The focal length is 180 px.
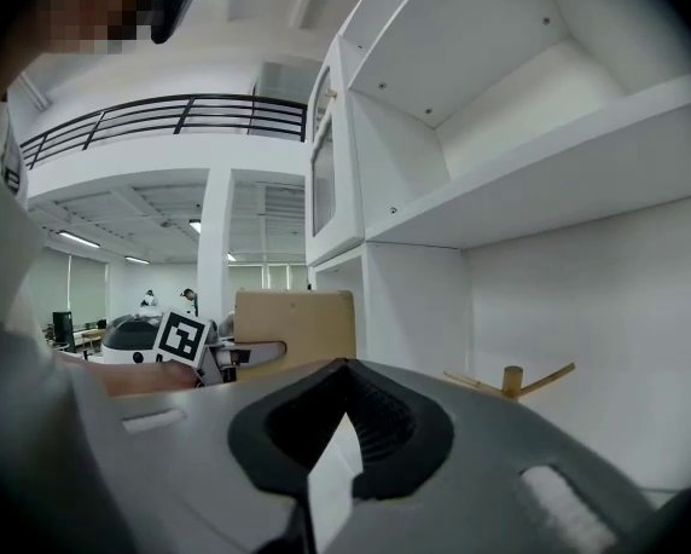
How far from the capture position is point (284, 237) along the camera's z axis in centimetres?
376.1

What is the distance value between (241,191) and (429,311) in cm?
237.0

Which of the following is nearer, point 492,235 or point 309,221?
point 492,235

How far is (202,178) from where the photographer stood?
138.8 centimetres

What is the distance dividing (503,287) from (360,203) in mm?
291

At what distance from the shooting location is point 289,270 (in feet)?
16.678

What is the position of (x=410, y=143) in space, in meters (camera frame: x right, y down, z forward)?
(0.126, -0.261, 0.297)

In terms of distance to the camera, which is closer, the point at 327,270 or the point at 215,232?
the point at 327,270

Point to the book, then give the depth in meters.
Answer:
[296,324], 0.300 meters

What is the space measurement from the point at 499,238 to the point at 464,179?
0.223m

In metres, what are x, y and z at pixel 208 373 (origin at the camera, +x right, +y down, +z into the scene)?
(-0.183, 0.128, 0.195)

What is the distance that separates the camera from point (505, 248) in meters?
0.261

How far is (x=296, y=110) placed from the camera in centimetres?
178.7

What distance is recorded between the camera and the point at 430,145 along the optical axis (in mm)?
326

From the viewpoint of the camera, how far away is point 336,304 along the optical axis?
0.337 meters

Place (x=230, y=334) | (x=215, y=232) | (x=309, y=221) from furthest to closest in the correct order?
(x=215, y=232) > (x=230, y=334) > (x=309, y=221)

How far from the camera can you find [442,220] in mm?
169

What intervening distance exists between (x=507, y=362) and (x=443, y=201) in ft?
1.100
